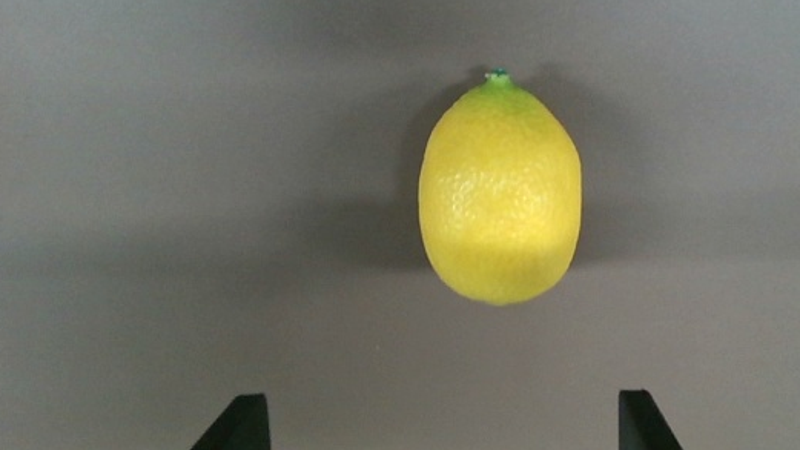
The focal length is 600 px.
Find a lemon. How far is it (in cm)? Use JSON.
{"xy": [499, 177], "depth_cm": 20.5}
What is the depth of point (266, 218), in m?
0.283
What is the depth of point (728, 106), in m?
0.247
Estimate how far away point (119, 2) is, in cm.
24.7
